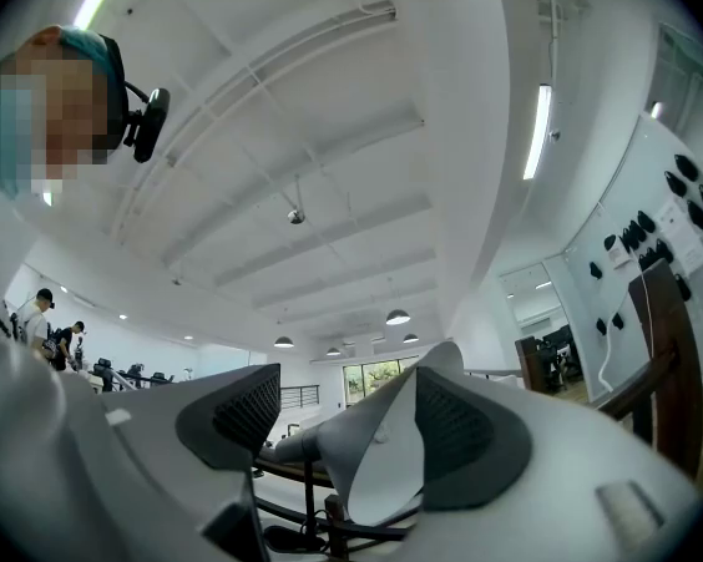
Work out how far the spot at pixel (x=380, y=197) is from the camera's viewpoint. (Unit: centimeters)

Estimated at 284.0 cm.

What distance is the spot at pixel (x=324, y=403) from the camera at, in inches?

The camera is 252.4 in from the spot at pixel (x=324, y=403).

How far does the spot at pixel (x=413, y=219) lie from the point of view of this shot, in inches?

Roughly 127.9 in.

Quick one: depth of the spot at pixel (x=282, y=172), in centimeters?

223.4 cm, roughly.

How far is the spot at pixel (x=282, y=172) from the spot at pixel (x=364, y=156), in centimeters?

That's roughly 112.3 cm.

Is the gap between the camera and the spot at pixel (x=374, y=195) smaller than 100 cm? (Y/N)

N.

